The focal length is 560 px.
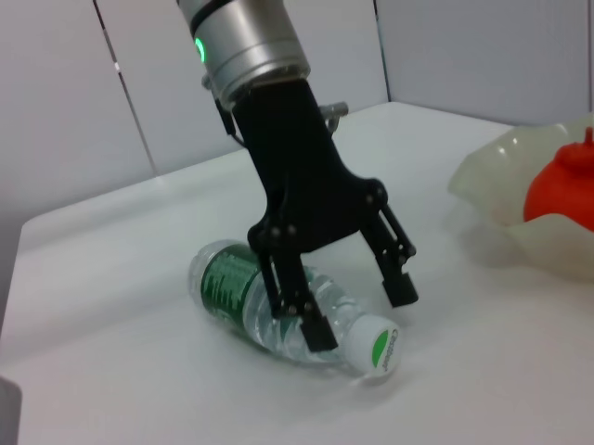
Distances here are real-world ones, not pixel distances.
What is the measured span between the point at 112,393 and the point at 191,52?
56.9cm

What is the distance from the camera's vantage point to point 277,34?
29.6cm

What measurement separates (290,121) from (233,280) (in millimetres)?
128

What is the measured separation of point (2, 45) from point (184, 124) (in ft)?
0.83

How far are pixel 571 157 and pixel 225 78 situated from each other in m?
0.25

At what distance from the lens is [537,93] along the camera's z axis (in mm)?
639

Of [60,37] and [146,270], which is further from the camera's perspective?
[60,37]

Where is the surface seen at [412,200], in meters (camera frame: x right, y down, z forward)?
(0.109, -0.023, 0.562)

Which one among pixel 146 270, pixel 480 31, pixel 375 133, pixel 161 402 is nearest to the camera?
pixel 161 402

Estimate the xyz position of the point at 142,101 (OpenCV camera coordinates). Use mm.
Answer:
(-233, -177, 819)

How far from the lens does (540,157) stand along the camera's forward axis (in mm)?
478

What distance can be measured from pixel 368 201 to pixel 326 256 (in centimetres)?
20.4

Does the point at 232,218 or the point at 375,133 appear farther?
the point at 375,133

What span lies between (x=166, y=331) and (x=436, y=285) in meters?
0.21

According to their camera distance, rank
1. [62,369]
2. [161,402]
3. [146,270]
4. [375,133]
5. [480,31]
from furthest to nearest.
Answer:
[375,133] > [480,31] > [146,270] > [62,369] > [161,402]

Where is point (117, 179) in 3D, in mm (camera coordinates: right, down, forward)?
(-277, -66, 842)

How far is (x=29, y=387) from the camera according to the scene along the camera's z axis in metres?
0.42

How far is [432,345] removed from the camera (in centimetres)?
35.5

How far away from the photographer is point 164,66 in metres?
0.81

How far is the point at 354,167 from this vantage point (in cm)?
69.2

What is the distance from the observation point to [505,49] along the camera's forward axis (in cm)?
66.2

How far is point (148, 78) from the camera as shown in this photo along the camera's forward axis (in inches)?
31.91

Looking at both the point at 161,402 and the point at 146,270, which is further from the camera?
the point at 146,270
